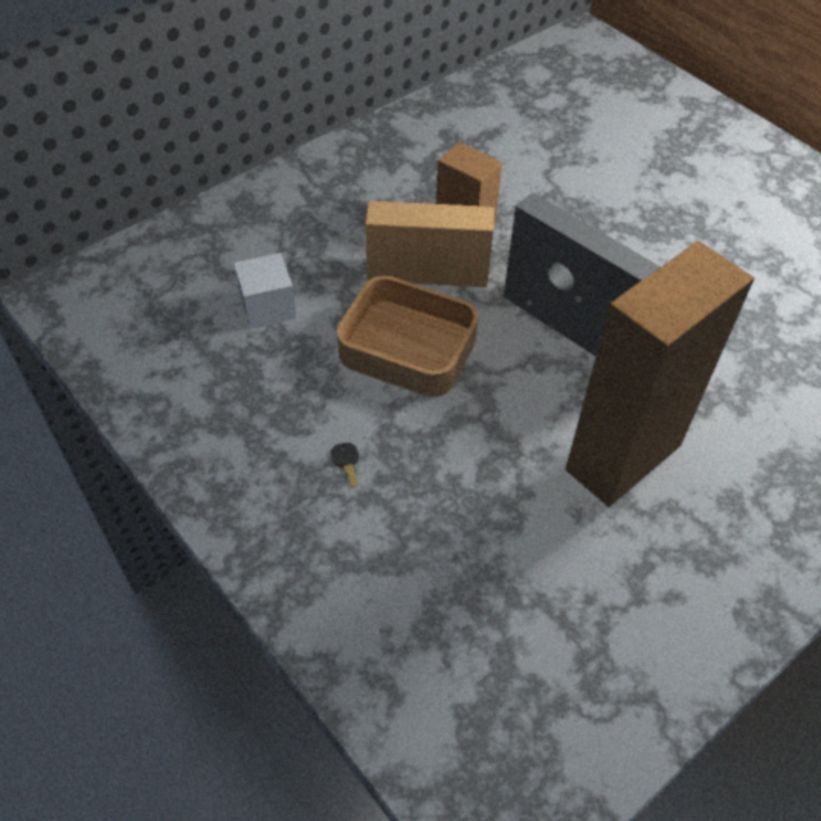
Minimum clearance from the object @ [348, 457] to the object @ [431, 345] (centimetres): 8.7 cm
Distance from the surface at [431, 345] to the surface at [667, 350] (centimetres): 34.9 cm
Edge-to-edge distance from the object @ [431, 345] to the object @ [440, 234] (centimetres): 2.7 cm
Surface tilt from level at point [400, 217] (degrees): 1°
